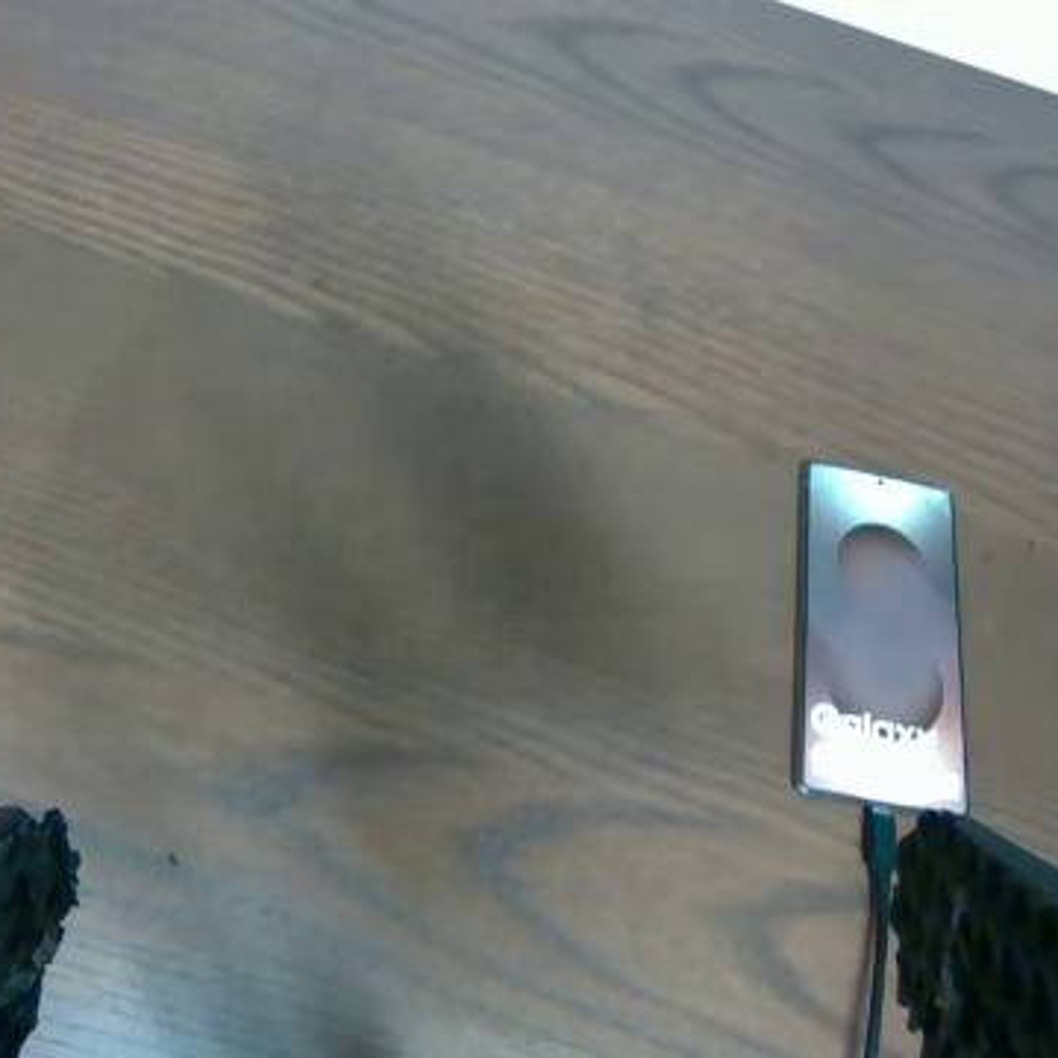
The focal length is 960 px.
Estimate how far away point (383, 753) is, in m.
0.384
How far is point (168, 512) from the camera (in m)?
0.409
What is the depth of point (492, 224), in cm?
50.2
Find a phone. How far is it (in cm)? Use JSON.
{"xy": [880, 730], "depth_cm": 42.0}
